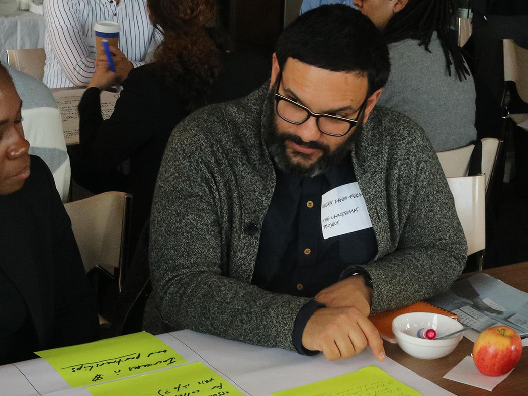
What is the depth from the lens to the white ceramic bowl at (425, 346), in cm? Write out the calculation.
Edges: (393, 332), (462, 337)
Real span across the view: about 12.8 cm
Span in the image = sqrt((462 - 393)^2 + (337 - 332)^2) = 69 px
Focal length: about 820 px
Depth = focal length * real span / span in the image = 820 * 12.8 / 69 = 152.1 cm
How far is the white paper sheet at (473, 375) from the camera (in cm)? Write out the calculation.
Edges: (443, 377), (507, 374)
Real span across the view: about 11.3 cm
Span in the image = sqrt((507 - 443)^2 + (377 - 374)^2) = 64 px
Depth = focal length * real span / span in the image = 820 * 11.3 / 64 = 144.8 cm
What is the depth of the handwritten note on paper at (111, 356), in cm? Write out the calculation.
Edges: (36, 352), (186, 361)
Real span across the view: about 26.3 cm
Span in the image = sqrt((186 - 36)^2 + (361 - 352)^2) = 150 px
Depth = focal length * real span / span in the image = 820 * 26.3 / 150 = 143.8 cm
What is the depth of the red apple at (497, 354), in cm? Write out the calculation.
Edges: (472, 350), (522, 350)
Real span across the view: about 8.8 cm
Span in the image = 522 - 472 = 50 px
Depth = focal length * real span / span in the image = 820 * 8.8 / 50 = 144.3 cm
